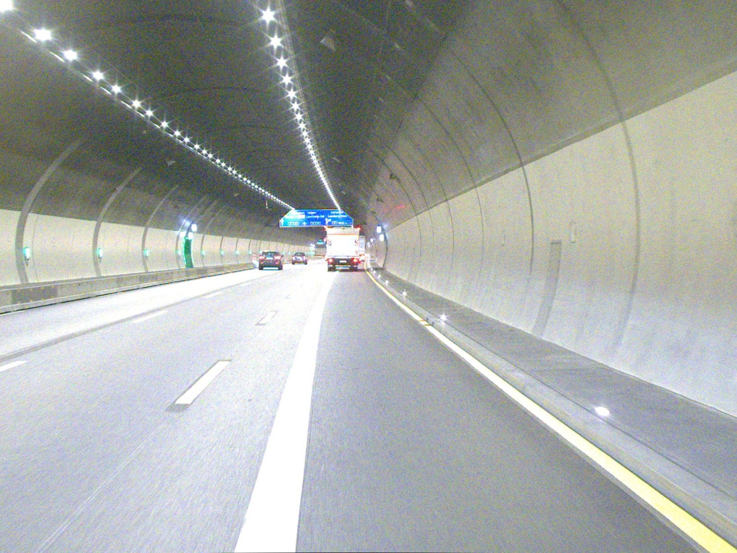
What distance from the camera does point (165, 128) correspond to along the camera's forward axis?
246ft

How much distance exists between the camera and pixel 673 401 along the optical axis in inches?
595

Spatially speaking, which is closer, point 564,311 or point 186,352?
point 186,352

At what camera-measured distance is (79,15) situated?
42734mm

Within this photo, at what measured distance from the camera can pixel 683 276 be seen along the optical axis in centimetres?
1720

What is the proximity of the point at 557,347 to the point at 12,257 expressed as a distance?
41.1 meters

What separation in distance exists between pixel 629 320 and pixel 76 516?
11.9m

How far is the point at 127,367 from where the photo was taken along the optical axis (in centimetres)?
1989

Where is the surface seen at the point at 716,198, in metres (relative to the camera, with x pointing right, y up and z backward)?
(3.46, 0.77, -15.79)

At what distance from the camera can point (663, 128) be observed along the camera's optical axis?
58.2 feet

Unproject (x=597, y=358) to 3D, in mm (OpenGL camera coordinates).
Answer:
(3058, -1085, -21191)

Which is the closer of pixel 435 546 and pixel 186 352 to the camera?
pixel 435 546

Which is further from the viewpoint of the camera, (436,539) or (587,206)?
(587,206)

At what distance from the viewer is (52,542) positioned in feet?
26.8

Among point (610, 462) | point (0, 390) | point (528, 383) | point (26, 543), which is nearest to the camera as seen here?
point (26, 543)

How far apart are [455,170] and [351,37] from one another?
328 inches

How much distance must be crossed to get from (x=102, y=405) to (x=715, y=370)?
584 centimetres

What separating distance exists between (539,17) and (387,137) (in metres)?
39.2

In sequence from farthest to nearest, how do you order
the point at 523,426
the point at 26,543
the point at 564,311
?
1. the point at 564,311
2. the point at 523,426
3. the point at 26,543

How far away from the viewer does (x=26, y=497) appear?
375 inches

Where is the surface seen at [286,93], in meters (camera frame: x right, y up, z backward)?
(-3.44, 7.61, -66.09)

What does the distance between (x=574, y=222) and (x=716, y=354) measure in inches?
417

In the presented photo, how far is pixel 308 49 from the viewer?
46.4m
